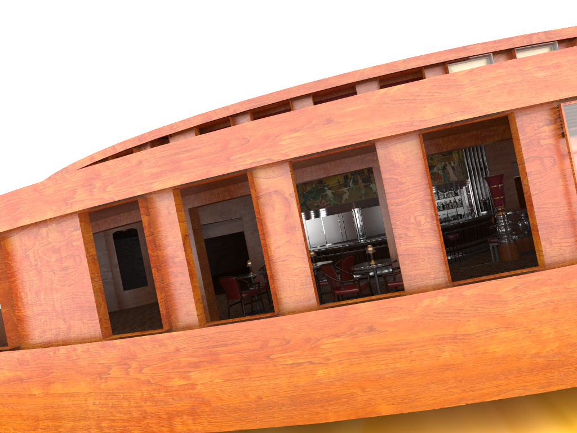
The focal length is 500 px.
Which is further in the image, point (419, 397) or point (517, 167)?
point (517, 167)

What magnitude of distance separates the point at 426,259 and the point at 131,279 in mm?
22522

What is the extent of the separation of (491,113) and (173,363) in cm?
401

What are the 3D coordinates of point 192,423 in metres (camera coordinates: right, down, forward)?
(-0.99, 2.07, 5.16)

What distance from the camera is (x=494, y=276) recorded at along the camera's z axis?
4.58m

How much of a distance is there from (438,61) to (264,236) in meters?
4.07

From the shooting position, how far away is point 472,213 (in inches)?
652

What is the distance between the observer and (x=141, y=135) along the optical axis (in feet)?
28.1

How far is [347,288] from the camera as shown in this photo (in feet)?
22.5

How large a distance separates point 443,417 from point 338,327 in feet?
5.76

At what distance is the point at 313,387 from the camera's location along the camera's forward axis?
4768mm

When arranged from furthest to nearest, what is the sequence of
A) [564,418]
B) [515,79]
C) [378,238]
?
[378,238], [564,418], [515,79]

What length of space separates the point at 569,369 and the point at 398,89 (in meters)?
2.93

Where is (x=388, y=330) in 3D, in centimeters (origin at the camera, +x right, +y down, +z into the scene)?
(92, 98, 462)

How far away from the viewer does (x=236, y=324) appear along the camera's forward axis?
16.2 feet

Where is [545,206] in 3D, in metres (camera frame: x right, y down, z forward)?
(2.39, -0.16, 4.65)

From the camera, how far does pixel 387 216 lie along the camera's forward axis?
722 cm

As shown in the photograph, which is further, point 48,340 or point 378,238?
point 378,238

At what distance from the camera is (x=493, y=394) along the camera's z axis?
450 cm

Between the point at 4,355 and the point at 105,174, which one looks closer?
the point at 105,174

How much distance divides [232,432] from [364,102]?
13.8 feet

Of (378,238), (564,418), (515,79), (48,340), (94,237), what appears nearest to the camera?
(515,79)

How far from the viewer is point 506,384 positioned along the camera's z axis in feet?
14.7
